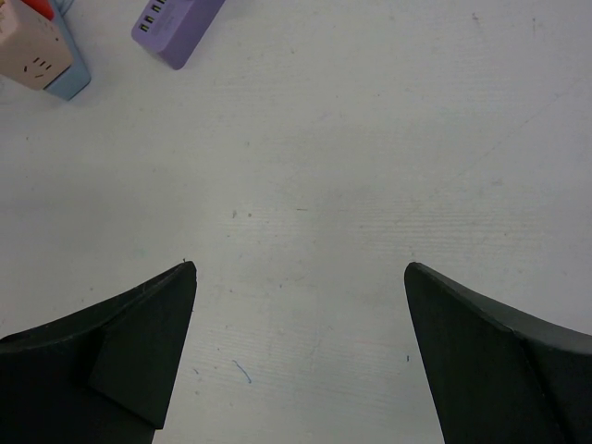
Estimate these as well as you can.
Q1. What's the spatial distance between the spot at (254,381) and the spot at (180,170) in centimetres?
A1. approximately 20.3 centimetres

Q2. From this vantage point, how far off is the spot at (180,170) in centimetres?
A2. approximately 34.7 centimetres

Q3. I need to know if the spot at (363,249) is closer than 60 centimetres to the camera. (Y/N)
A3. Y

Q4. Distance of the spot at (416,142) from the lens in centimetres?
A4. approximately 28.6 centimetres

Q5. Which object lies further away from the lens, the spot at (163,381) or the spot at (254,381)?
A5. the spot at (254,381)

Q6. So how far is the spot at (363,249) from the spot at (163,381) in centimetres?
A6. approximately 19.7 centimetres

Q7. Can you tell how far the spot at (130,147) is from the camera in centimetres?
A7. approximately 36.8 centimetres

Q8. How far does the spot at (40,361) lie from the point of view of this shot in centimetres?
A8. approximately 6.3 centimetres

